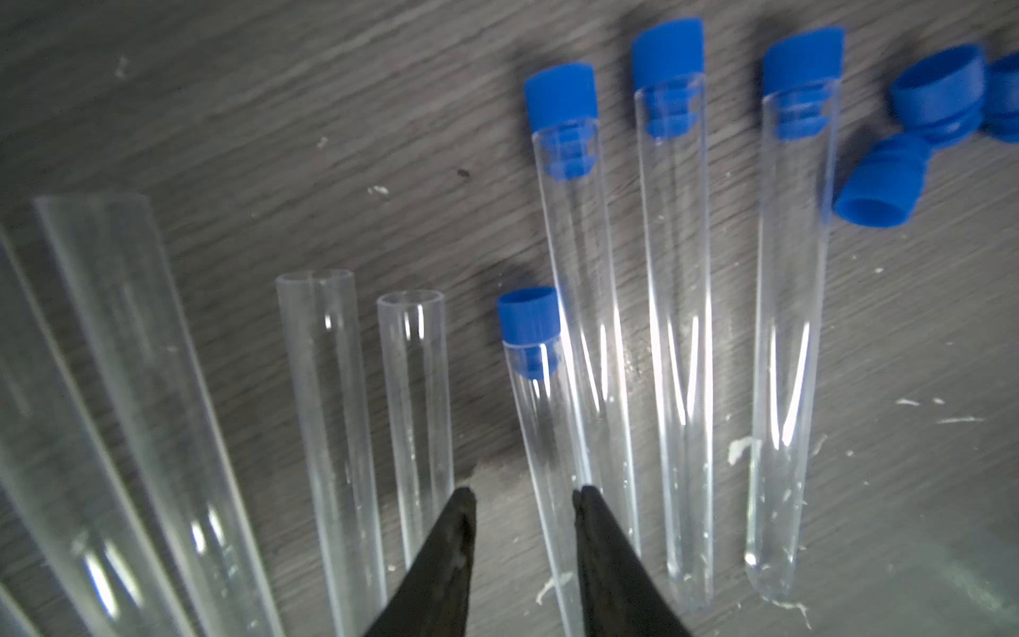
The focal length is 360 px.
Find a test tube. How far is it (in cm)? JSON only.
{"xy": [801, 76], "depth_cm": 8.3}
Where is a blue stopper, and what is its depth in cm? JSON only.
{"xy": [882, 189], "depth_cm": 9.1}
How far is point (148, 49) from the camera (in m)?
0.072
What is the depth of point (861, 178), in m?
0.096
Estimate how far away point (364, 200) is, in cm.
8.5
